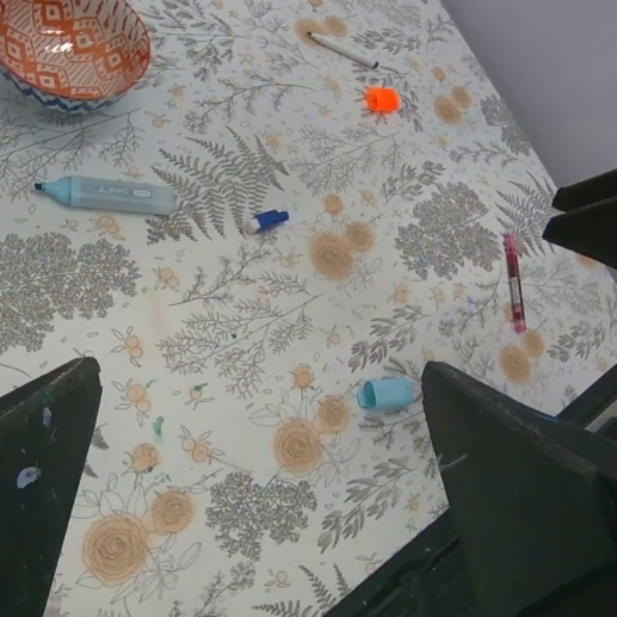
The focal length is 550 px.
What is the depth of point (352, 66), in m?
0.59
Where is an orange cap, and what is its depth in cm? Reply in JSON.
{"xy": [383, 98], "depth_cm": 57.7}
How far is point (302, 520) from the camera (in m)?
0.40
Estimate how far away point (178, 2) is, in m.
0.52
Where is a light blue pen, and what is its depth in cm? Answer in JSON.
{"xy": [82, 192], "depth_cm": 39.9}
